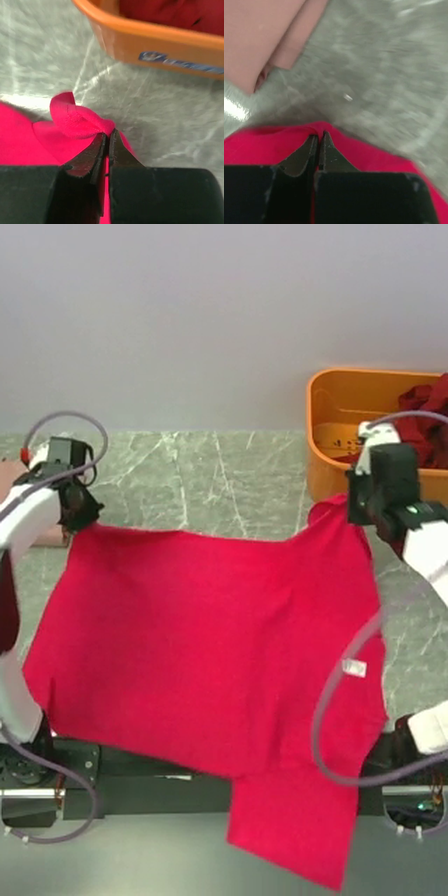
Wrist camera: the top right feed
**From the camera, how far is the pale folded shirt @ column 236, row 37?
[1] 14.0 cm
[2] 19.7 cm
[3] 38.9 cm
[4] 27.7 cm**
1

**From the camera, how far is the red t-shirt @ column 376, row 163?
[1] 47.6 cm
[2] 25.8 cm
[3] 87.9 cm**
2

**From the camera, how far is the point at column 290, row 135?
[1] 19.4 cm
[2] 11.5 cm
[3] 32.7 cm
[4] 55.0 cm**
1

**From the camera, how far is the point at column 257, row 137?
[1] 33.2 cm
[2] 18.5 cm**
2

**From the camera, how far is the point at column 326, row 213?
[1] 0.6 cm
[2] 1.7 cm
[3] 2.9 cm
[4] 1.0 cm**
3

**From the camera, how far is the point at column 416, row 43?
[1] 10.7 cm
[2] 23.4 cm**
2

